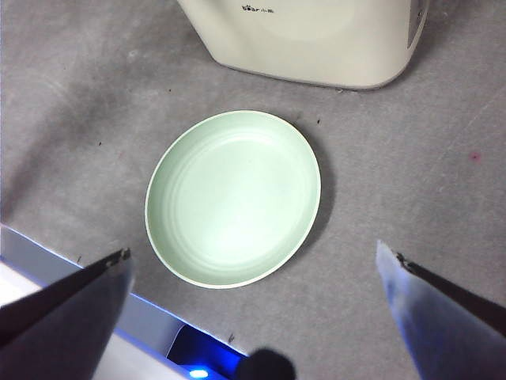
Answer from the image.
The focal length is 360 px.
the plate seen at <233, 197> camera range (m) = 0.392
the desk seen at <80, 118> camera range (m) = 0.514
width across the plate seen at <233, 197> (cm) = 19.6
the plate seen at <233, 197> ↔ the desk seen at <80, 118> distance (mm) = 282
